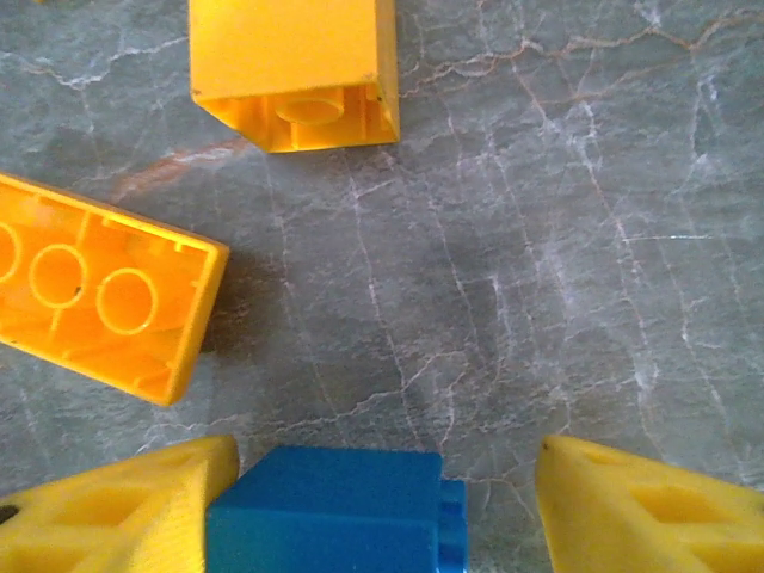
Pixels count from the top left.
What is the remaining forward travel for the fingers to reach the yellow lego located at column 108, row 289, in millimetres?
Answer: Something like 13 mm.
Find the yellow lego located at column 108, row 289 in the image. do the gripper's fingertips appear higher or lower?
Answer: The gripper's fingertips are lower in the image.
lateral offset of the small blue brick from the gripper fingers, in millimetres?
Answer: Close to 12 mm left.
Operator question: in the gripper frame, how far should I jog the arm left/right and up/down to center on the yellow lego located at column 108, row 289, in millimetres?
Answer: Go 55 mm left and 31 mm up.
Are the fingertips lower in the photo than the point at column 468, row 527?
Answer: No.
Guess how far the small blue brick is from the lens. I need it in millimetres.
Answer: Somewhere near 76 mm.
